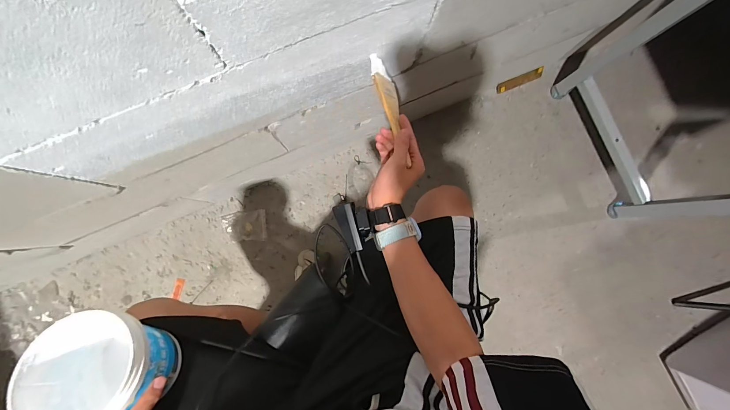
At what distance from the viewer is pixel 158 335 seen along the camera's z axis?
41.1cm

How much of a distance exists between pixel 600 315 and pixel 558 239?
13.84 inches

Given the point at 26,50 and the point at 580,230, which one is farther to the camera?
the point at 580,230

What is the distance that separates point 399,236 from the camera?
0.419 m

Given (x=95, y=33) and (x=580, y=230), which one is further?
(x=580, y=230)

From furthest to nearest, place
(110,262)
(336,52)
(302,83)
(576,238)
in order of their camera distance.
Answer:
(576,238) → (110,262) → (302,83) → (336,52)

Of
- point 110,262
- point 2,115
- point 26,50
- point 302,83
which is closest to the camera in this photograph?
point 26,50

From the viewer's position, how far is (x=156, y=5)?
0.870 feet

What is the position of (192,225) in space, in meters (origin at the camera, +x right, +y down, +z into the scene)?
(-0.511, 0.059, 0.914)

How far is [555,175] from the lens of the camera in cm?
105.4

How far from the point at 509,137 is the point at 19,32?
109.2 centimetres

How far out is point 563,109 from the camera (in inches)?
42.06

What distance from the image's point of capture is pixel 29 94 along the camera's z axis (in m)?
0.294

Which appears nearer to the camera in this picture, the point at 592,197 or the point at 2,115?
the point at 2,115

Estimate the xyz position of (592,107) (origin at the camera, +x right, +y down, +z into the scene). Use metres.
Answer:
(0.751, -0.322, 1.023)

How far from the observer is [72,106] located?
33.2 centimetres

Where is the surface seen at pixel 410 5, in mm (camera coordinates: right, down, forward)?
(61, -270, 417)

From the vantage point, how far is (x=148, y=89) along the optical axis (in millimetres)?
355

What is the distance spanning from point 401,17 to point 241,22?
0.744 feet

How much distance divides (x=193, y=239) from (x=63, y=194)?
15.36 inches

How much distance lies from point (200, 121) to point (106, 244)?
2.261 feet

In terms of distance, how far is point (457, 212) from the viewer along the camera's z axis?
0.502m

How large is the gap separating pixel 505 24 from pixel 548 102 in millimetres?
575
